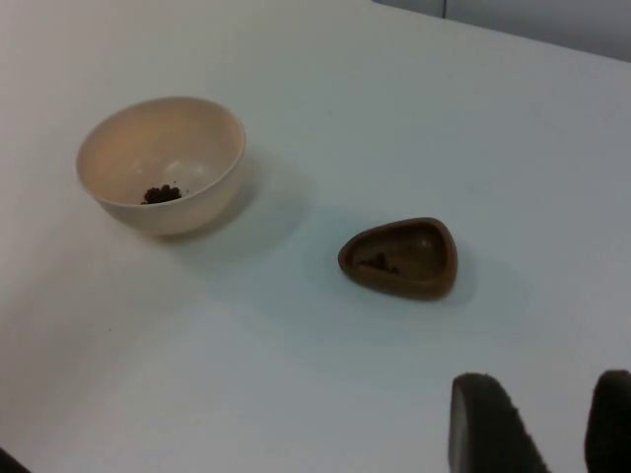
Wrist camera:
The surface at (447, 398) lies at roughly 41.6cm from the camera.
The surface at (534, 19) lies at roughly 73.0cm from the camera.
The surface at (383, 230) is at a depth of 49.7cm.
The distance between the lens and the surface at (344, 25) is 76.3cm.
